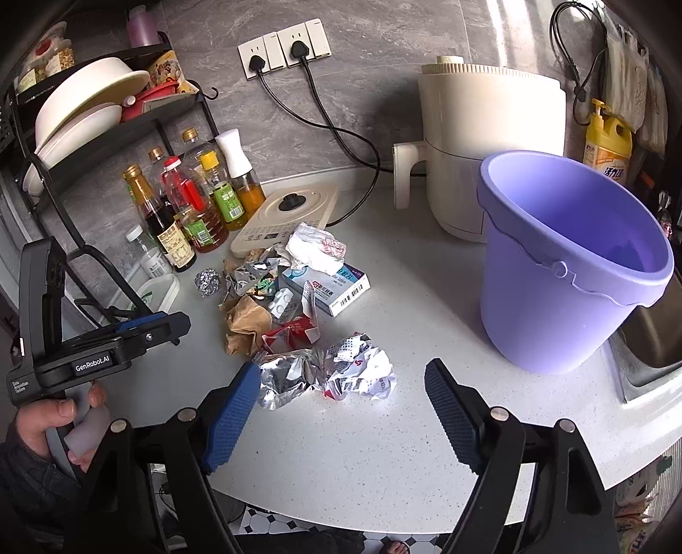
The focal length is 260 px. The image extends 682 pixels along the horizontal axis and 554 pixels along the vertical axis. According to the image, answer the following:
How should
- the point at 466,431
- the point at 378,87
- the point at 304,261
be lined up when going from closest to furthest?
the point at 466,431, the point at 304,261, the point at 378,87

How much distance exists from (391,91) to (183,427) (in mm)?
549

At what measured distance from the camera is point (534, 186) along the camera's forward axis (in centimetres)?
20.6

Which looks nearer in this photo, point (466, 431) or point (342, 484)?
point (466, 431)

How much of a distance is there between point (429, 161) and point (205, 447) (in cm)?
39.8

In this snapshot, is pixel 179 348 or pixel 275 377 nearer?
pixel 275 377

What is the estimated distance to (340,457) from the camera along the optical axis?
0.205 meters

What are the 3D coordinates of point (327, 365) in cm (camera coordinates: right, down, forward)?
(-1.1, 6.2, 21.8)

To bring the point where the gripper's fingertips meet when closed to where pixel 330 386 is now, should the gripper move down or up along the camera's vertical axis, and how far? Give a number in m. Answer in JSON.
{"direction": "down", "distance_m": 0.047}

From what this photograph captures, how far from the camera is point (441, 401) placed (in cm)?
9.2

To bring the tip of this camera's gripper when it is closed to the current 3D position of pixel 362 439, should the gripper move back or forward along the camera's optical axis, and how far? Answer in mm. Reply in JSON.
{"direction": "forward", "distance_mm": 83}

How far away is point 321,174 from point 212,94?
12.77 inches

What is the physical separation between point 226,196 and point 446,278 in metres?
0.449

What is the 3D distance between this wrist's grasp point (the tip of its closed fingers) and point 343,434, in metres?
0.132

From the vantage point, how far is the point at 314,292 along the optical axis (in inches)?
12.70

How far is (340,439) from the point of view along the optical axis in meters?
0.216

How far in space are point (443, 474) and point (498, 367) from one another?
0.119 m

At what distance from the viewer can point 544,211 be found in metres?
0.219

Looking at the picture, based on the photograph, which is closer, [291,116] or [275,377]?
[275,377]

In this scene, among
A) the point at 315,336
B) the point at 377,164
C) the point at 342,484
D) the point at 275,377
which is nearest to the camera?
the point at 342,484

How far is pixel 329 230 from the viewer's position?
449 mm

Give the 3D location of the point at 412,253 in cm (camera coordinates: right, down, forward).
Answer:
(10.3, -5.6, 36.5)

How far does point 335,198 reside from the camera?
48.7 cm

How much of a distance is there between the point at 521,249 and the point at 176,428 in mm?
193

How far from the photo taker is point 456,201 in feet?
1.034

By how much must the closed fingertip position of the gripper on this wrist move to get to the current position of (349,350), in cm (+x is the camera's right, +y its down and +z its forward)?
(0.6, 1.0, 7.8)

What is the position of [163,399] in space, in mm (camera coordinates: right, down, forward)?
(-245, 147, 280)
